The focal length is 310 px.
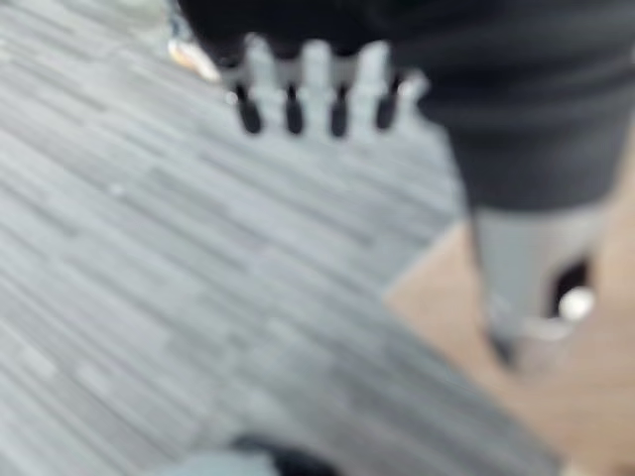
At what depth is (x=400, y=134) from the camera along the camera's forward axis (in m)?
0.824

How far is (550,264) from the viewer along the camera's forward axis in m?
0.135

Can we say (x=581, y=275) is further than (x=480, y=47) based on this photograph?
Yes

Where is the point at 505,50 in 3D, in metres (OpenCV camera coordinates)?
(0.049, -0.056, 0.083)

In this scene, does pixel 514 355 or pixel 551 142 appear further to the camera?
pixel 514 355

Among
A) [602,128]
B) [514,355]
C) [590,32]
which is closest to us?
[590,32]

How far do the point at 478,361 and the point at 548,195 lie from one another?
1.321 feet

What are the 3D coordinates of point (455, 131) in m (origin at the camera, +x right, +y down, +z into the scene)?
(0.047, -0.044, 0.110)

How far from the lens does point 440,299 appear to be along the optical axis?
43.0cm

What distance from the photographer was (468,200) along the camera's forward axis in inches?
5.21

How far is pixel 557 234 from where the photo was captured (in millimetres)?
124

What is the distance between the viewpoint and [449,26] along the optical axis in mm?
84

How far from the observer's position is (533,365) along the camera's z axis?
0.620 ft

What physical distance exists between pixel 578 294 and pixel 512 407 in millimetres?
391

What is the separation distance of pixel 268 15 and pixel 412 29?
42 mm

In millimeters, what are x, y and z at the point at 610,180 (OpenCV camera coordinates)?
(104, -28, 113)

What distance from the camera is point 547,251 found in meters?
0.131

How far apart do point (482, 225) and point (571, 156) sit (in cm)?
4.0

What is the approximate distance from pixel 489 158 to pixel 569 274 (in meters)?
0.071

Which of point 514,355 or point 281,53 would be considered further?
point 514,355

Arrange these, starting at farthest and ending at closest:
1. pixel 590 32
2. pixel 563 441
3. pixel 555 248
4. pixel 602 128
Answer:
pixel 563 441, pixel 555 248, pixel 602 128, pixel 590 32

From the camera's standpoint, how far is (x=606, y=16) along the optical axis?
0.241 feet
